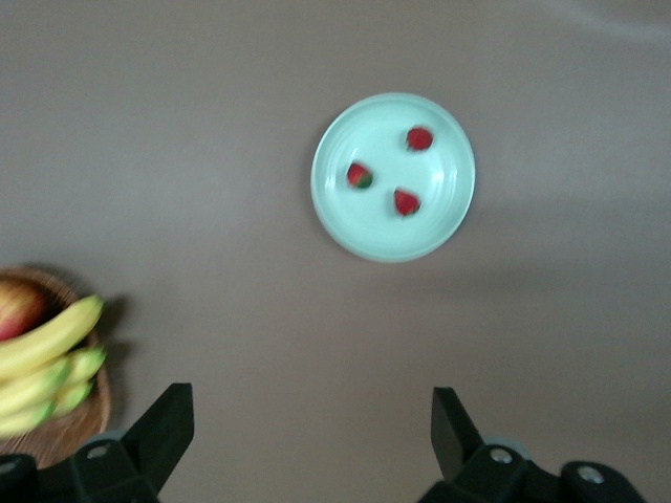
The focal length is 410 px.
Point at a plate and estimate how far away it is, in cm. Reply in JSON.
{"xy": [362, 219], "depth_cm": 52.2}
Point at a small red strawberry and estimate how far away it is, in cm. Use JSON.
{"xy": [420, 138], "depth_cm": 48.7}
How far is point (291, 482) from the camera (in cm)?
57.5
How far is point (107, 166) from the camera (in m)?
0.516
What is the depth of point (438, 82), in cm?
50.4
